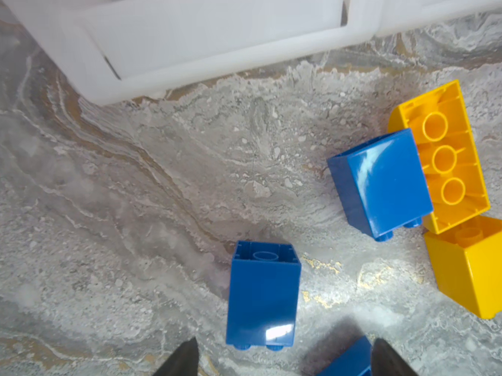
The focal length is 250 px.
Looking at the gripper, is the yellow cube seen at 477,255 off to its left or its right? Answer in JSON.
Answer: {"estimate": "right"}
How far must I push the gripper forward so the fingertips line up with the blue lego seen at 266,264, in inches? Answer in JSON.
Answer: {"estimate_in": 1.2}
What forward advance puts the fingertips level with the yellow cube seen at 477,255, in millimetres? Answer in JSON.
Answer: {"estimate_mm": 39}
